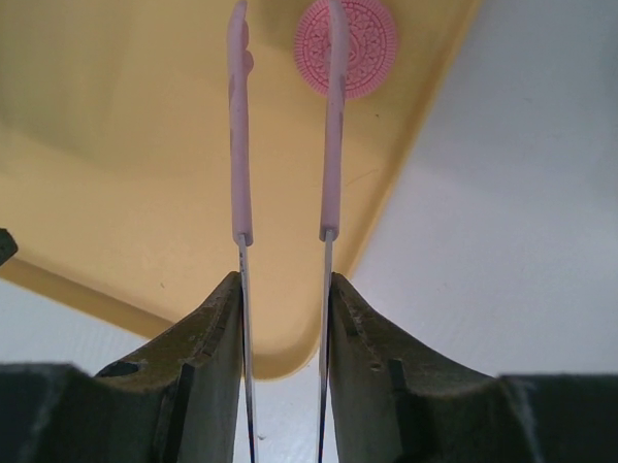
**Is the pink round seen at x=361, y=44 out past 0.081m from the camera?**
yep

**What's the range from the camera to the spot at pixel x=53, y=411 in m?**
roughly 0.031m

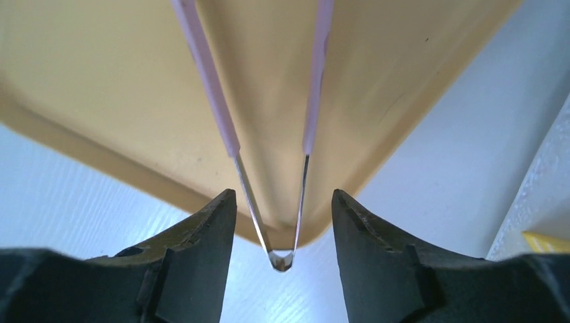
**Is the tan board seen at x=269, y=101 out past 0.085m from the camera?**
yep

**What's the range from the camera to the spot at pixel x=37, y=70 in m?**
roughly 0.160m

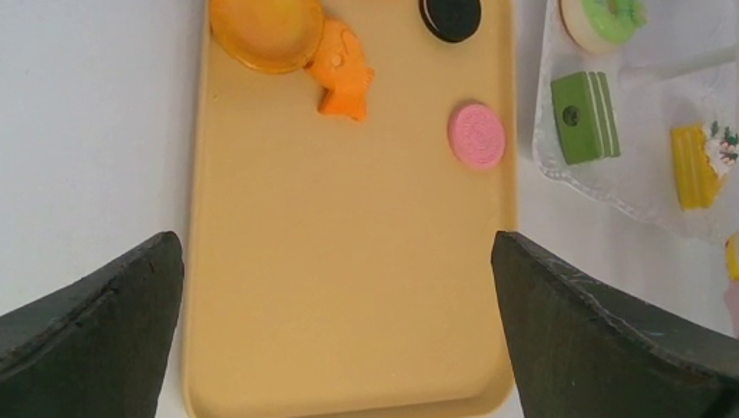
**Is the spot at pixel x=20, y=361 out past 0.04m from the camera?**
yep

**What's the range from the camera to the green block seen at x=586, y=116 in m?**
roughly 0.443m

